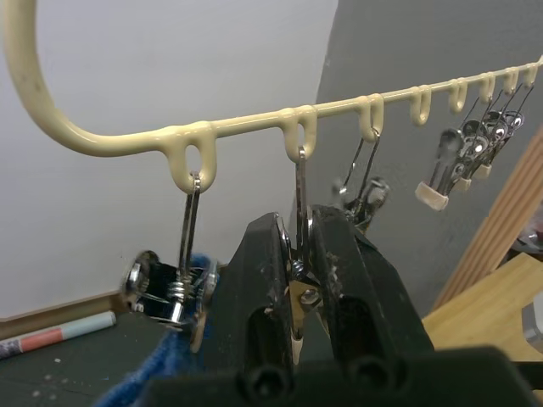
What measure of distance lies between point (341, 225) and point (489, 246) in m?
0.567

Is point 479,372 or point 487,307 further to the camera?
point 487,307

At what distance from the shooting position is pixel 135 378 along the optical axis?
12.2 centimetres

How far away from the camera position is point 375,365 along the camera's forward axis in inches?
1.94

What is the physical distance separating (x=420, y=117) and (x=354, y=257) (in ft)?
0.427

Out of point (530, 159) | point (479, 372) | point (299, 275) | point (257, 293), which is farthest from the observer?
point (530, 159)

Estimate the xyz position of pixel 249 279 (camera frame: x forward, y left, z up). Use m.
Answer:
(0.072, 0.005, -0.016)

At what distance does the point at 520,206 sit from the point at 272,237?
542 mm

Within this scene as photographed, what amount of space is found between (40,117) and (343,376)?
0.267ft

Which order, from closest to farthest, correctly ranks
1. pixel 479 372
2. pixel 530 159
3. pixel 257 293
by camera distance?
pixel 479 372 → pixel 257 293 → pixel 530 159

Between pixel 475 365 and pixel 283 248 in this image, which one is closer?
pixel 475 365

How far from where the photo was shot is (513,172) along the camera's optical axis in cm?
47.6

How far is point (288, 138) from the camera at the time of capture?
10.7 cm

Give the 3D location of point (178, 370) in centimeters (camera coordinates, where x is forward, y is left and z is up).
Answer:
(11.1, 3.1, -5.6)

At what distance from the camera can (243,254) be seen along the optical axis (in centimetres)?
8.1

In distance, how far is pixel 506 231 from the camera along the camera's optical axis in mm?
512

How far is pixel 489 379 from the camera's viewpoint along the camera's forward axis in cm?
4.4

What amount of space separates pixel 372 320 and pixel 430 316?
1.442 ft

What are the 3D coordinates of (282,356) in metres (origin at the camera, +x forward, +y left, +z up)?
(0.065, -0.002, -0.030)

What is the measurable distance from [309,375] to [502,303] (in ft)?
1.775

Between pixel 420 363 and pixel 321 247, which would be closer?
pixel 420 363

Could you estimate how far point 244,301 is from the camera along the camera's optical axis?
67 millimetres

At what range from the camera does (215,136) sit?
3.74 inches
